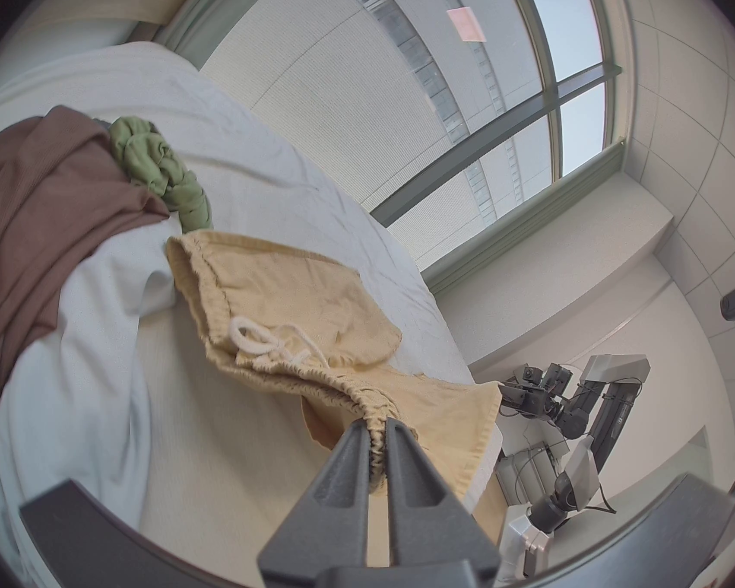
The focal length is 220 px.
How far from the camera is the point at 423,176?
1378mm

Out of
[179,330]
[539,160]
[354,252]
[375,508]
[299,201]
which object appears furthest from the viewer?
[539,160]

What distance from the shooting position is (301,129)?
978 mm

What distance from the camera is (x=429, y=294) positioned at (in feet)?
4.569

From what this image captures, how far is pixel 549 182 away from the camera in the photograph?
159.1 cm

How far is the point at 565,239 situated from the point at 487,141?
4.274 ft

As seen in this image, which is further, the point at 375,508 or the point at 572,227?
the point at 572,227

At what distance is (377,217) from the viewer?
4.984 feet

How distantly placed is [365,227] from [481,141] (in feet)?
3.317

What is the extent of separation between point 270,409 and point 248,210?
34.8 centimetres

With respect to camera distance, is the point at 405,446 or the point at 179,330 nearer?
the point at 405,446

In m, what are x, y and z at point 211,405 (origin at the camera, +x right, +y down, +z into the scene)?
(-0.148, 0.103, 0.171)

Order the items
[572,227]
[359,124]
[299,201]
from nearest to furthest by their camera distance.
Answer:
1. [299,201]
2. [359,124]
3. [572,227]

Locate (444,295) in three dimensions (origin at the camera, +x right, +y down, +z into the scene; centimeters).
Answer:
(76.8, 0.9, 217.4)

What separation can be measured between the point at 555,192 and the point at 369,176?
1.662 m

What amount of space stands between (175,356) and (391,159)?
146.2cm

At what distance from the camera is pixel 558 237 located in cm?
170.3

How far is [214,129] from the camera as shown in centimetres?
41.7

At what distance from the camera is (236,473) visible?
0.147 metres

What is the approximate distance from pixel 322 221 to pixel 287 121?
0.758 meters

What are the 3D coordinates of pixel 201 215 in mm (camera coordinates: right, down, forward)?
(-206, -99, 233)

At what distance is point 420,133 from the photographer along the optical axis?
1.180m

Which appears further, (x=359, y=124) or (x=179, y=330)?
(x=359, y=124)
